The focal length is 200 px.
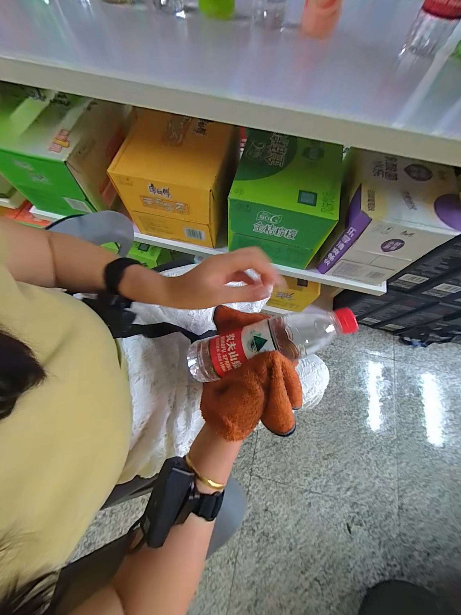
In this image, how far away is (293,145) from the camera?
50.9 cm

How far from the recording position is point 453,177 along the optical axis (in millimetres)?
454

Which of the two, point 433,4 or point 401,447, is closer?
point 433,4

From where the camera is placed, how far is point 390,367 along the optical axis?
38.22 inches

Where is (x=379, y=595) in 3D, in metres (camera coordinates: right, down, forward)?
(0.506, 0.980, 0.692)

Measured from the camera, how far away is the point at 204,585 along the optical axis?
2.336 feet

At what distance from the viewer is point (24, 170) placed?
505 mm

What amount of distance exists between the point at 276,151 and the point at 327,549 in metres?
1.31

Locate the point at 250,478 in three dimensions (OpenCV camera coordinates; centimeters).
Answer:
(8.0, 67.4, 80.0)

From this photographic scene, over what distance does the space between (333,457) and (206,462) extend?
85.3 cm

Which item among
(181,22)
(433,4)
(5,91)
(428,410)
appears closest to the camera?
(433,4)

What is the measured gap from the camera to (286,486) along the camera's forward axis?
801 mm

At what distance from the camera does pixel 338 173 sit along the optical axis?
470 millimetres

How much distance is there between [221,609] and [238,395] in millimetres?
1014

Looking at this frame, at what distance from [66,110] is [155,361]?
68.2 cm

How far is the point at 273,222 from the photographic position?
47.7cm

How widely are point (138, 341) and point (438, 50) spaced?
28.37 inches

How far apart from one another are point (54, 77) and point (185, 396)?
547 millimetres

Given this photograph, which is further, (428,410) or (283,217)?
(428,410)

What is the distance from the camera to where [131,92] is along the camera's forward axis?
296mm

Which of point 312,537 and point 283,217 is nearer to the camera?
point 283,217

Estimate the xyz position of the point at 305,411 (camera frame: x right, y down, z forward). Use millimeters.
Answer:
(329, 455, 888)

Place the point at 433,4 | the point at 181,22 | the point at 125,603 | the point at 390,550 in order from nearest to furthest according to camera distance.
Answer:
the point at 125,603 < the point at 433,4 < the point at 181,22 < the point at 390,550
